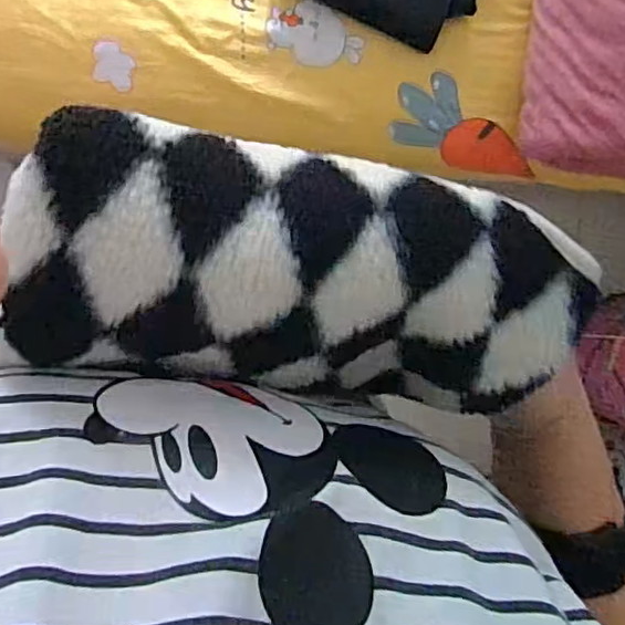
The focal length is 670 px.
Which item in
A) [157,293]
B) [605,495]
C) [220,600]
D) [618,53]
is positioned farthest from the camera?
[618,53]

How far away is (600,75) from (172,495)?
0.798 metres

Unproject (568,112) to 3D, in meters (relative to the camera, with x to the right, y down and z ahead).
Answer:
(0.322, -0.256, 0.857)

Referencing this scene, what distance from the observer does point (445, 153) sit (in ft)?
3.229

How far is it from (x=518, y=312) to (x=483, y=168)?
75.7 centimetres

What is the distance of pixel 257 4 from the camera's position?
2.932 ft

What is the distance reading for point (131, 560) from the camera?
224 millimetres

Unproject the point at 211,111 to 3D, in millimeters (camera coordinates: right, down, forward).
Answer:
(-141, -281, 910)

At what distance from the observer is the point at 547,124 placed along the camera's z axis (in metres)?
0.874

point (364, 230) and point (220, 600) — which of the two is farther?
point (364, 230)

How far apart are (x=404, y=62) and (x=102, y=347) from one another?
778 mm

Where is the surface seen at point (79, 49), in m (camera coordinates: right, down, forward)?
(-0.313, -0.352, 0.862)

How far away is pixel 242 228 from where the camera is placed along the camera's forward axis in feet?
0.822

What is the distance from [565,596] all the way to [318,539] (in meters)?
0.124

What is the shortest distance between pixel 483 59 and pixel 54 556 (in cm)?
91.6

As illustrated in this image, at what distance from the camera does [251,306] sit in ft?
0.861

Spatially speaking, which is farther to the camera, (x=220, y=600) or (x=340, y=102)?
(x=340, y=102)

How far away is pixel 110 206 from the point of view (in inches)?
9.38

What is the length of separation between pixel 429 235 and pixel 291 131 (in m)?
0.710

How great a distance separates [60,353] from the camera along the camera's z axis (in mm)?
275

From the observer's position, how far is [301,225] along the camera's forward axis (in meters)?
0.259

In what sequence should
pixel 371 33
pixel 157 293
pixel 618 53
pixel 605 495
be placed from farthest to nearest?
pixel 371 33 → pixel 618 53 → pixel 605 495 → pixel 157 293

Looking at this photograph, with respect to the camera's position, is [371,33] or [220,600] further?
[371,33]
